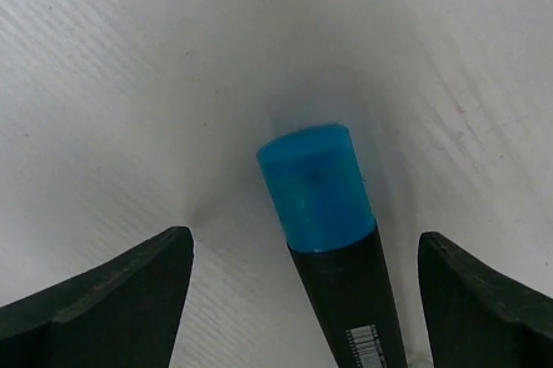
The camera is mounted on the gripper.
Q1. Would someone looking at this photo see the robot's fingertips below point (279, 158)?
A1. Yes.

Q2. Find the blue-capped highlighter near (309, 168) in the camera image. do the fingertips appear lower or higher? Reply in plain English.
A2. The fingertips are lower in the camera image.

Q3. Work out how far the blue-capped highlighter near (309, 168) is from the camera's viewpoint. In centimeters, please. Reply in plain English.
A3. Around 12.9 cm.

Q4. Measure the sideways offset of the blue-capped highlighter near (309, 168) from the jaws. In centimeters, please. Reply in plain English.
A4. Should be 0.3 cm to the right.

